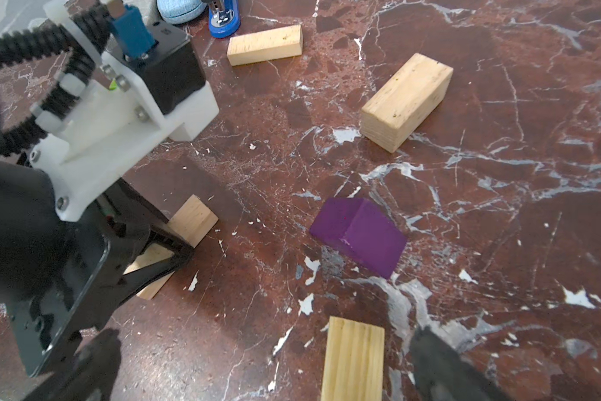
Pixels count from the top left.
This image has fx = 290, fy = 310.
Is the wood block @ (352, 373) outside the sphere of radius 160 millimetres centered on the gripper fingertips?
no
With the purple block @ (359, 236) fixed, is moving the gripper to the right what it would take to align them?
yes
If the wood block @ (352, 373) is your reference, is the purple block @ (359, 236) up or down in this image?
up
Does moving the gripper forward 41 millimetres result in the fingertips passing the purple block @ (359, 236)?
no
